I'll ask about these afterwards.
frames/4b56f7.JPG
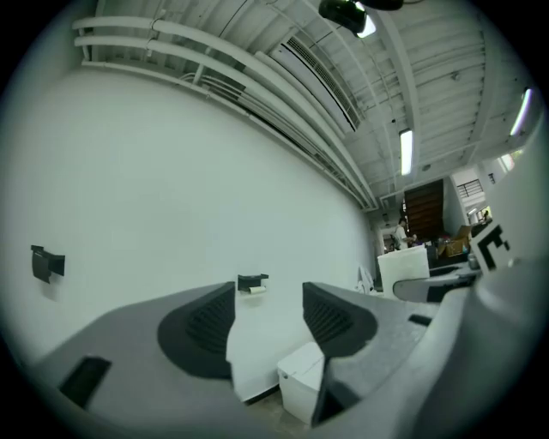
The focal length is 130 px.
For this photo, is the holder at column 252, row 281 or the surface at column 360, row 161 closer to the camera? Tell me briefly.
Closer: the holder at column 252, row 281

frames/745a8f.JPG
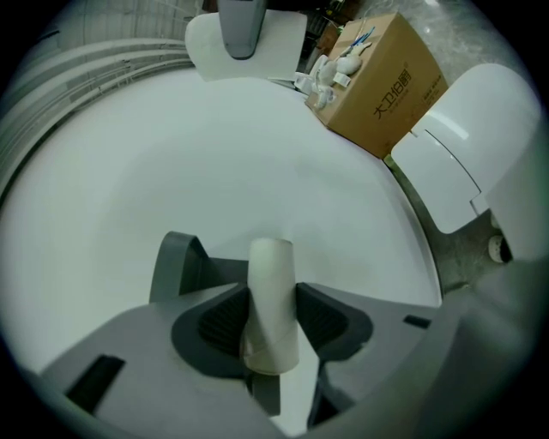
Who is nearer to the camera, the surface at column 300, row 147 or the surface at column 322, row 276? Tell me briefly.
That's the surface at column 322, row 276.

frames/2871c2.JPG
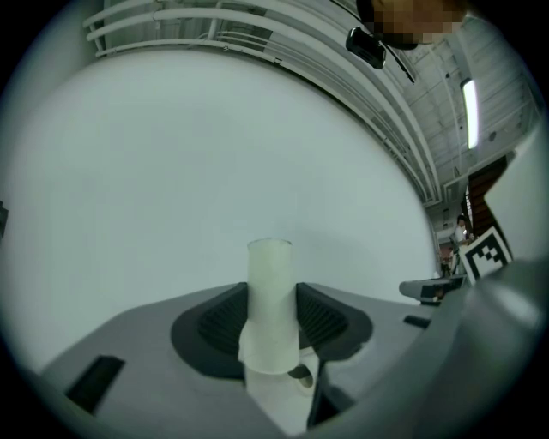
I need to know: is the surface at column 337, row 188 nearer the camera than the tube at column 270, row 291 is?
no

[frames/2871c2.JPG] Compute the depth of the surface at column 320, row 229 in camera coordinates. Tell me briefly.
Around 30 centimetres.

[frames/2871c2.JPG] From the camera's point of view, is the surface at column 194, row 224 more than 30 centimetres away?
no

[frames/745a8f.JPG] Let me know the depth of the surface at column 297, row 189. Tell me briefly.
29 centimetres from the camera.

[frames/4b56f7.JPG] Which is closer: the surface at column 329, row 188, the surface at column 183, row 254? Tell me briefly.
The closer one is the surface at column 183, row 254.

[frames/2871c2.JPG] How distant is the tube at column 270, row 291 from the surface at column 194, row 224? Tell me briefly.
Straight line: 18 centimetres.

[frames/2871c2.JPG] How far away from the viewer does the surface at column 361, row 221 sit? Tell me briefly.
The camera is 40 centimetres from the surface at column 361, row 221.

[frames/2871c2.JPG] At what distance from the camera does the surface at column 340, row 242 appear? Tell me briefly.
About 32 centimetres.

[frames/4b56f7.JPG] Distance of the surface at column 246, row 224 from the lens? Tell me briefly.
Estimated at 84 centimetres.

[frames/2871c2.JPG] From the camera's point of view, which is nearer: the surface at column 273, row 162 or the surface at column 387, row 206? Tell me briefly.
The closer one is the surface at column 273, row 162.

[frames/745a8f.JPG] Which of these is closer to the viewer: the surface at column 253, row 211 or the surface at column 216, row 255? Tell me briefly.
The surface at column 216, row 255 is closest.

